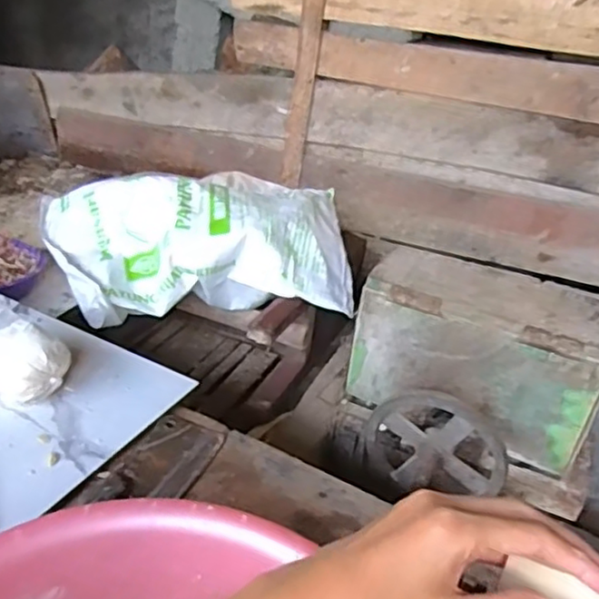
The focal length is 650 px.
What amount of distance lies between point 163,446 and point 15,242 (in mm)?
892

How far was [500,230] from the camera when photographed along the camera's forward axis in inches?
67.07

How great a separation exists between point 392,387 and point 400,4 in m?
0.962

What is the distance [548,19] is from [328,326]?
2.701 feet

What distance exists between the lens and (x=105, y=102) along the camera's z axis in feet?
6.495

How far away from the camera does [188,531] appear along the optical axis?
533mm

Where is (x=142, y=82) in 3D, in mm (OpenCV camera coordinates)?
(-471, -651, 1898)

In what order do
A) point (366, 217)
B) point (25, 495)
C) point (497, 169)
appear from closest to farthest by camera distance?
point (25, 495) < point (497, 169) < point (366, 217)

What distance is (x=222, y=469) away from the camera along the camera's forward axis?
742mm

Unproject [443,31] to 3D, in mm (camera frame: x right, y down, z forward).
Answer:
(328, -626, 1557)

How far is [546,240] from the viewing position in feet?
5.501

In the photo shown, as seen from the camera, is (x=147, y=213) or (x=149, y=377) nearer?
(x=149, y=377)

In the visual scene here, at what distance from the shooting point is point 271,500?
28.33 inches

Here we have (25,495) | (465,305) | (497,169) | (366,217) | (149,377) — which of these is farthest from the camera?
(366,217)

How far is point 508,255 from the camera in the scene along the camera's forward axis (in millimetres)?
1743

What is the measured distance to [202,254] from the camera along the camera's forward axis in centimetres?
134.6

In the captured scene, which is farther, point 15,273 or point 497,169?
point 497,169

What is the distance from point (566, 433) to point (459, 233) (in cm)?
83.6

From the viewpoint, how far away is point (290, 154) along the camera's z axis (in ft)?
5.973

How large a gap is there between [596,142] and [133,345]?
3.848 ft

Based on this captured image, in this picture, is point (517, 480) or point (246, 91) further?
point (246, 91)

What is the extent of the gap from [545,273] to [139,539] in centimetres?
144.1

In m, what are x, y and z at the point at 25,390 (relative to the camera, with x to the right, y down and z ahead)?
(-0.330, 0.109, 0.755)
